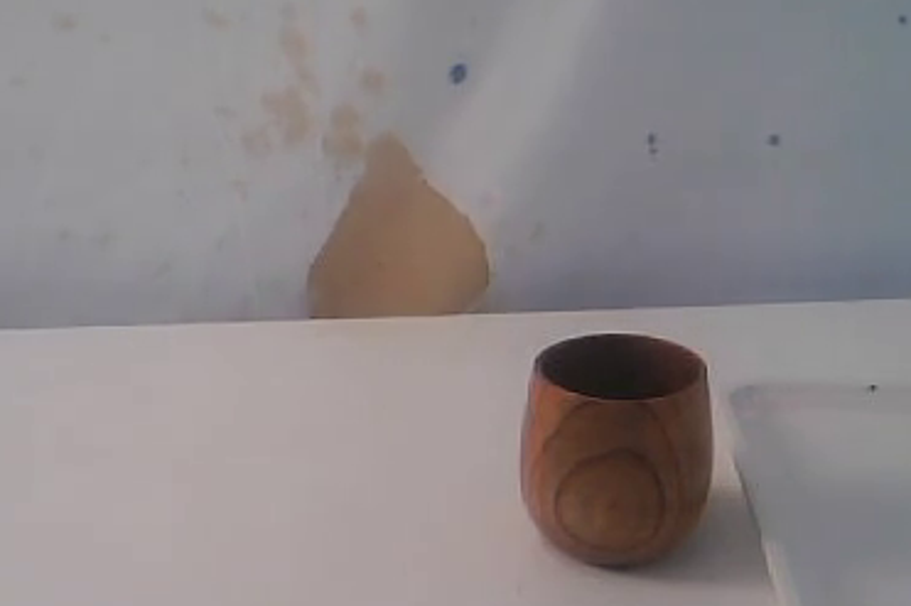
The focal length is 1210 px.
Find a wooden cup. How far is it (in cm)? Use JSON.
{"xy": [615, 442], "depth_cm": 38.7}
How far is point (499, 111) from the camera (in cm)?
59.7
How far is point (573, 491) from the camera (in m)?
0.397
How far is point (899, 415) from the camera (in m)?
0.503
